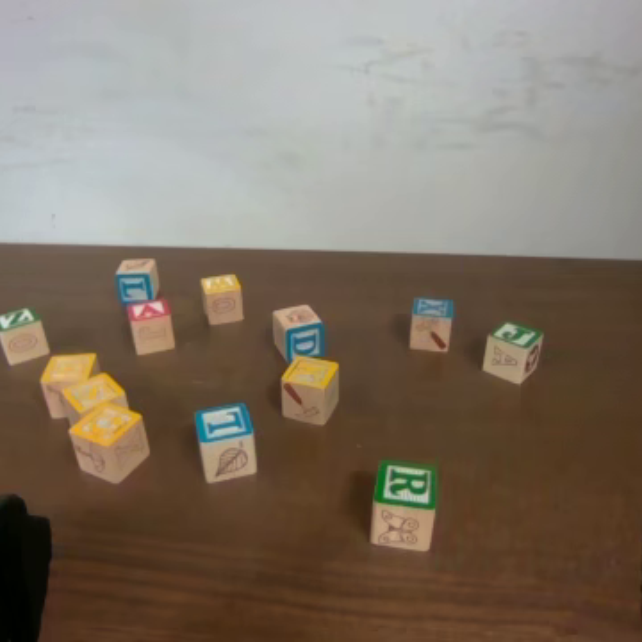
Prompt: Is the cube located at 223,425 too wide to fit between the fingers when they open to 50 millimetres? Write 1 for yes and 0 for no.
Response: 0

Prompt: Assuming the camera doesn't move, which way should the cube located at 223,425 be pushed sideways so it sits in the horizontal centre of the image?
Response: right

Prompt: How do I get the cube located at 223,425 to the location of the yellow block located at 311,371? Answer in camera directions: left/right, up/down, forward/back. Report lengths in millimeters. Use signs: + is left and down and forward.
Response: [-50, -27, 47]

